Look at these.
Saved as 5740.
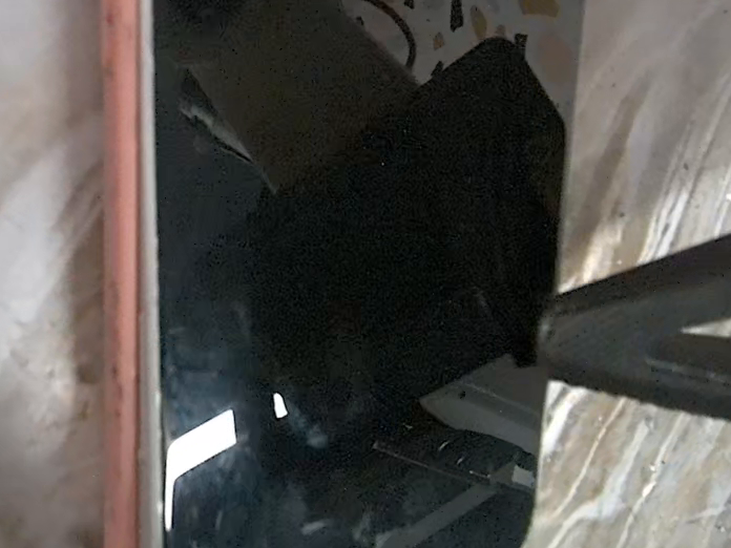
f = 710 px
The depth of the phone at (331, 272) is 4 inches.
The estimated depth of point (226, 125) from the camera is 4 inches.
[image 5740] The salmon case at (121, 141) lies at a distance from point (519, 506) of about 4 inches.
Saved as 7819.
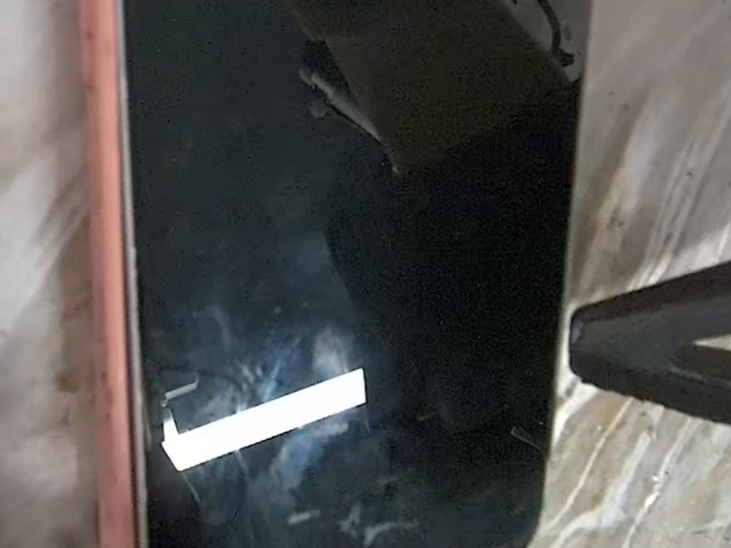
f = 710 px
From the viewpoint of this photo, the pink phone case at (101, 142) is 3 inches away.
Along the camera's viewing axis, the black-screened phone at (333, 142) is 4 inches out.
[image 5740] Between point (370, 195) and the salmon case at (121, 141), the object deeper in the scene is point (370, 195).
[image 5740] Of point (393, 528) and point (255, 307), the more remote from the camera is point (393, 528).
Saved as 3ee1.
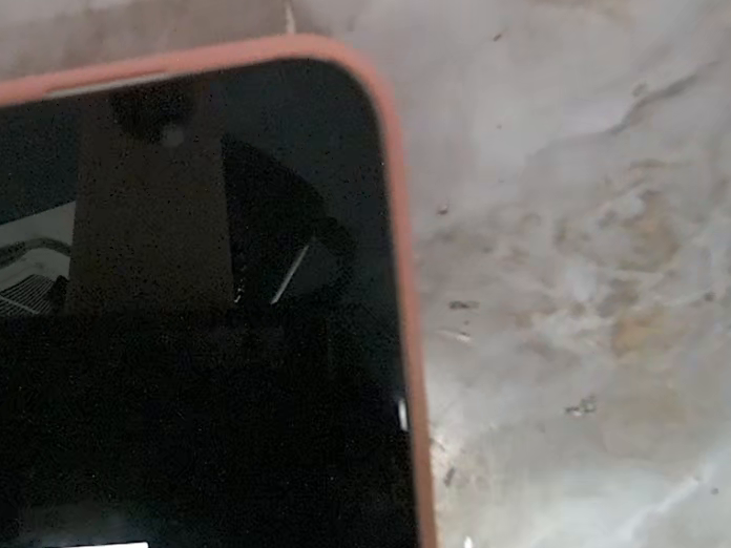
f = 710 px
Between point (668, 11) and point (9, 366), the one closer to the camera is point (9, 366).
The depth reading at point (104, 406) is 4 inches.
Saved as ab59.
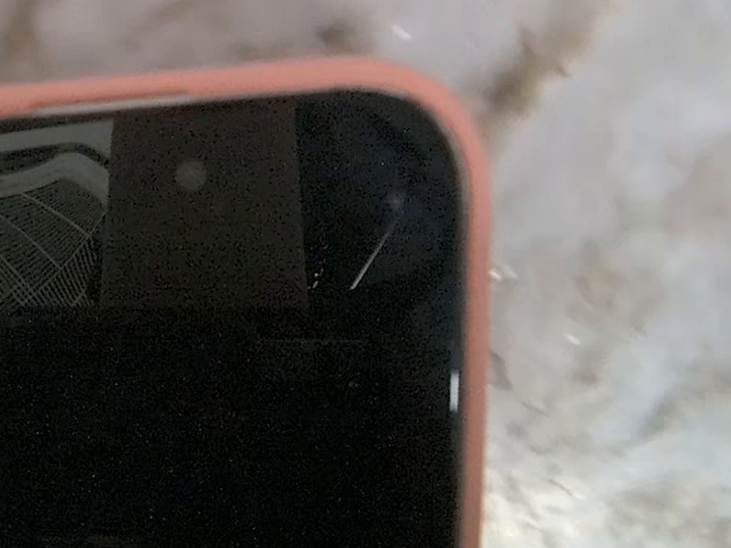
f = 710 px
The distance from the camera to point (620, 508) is 4 inches.
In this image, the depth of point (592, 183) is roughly 4 inches.
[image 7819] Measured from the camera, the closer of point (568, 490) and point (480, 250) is point (480, 250).
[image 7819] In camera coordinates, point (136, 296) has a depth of 4 inches.
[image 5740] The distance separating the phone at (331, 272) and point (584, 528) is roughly 4 inches.
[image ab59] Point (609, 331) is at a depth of 4 inches.
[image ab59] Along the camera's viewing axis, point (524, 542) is 4 inches out.
